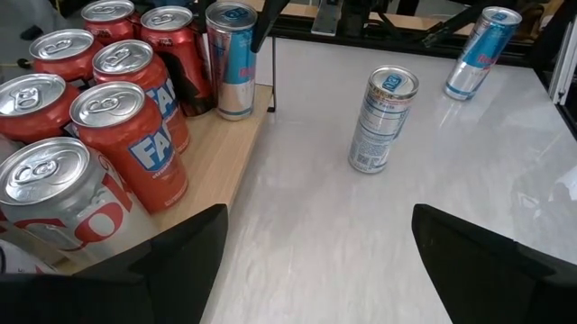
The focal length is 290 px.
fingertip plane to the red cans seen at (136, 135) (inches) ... 4.7
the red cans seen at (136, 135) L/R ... left
